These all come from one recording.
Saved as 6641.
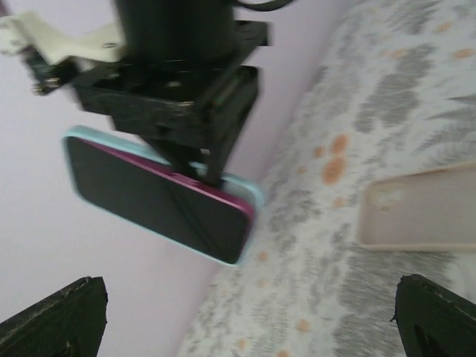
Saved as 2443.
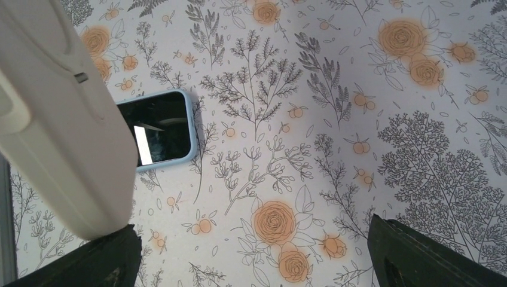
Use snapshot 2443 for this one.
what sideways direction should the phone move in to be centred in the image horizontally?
right

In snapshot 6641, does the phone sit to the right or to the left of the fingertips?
left

